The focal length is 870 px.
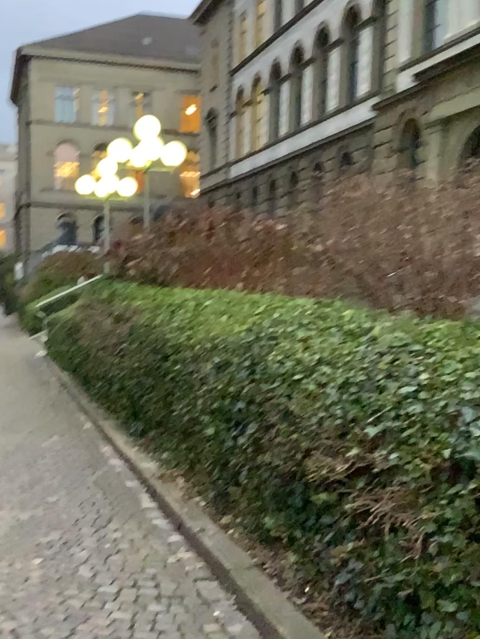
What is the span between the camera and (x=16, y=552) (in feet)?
14.8

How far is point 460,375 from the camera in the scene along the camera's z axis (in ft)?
10.9

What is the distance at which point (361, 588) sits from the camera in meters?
3.38

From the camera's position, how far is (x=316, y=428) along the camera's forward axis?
4.20 metres

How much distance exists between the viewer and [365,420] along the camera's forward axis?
12.0 feet

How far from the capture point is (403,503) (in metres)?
3.30

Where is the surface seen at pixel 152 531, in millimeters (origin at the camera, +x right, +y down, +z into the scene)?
(-496, 1203, 4852)

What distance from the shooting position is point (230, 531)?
4.70 metres

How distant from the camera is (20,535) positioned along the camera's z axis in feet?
15.5

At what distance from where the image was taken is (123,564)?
4360mm

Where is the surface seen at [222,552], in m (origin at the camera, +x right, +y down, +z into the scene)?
(-0.09, 1.22, 4.49)
